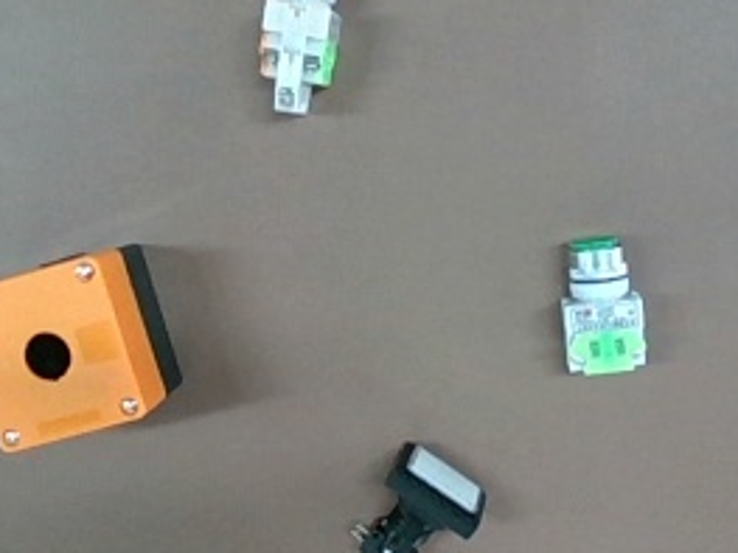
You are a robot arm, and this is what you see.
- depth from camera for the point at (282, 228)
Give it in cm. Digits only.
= 54.8
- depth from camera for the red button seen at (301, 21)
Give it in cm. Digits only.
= 50.0
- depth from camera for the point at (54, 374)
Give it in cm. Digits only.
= 50.8
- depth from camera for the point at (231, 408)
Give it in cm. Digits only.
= 56.4
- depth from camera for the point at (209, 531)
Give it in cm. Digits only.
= 57.5
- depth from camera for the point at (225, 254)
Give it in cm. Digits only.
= 55.3
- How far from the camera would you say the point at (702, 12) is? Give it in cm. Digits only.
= 51.2
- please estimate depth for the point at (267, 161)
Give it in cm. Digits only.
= 54.4
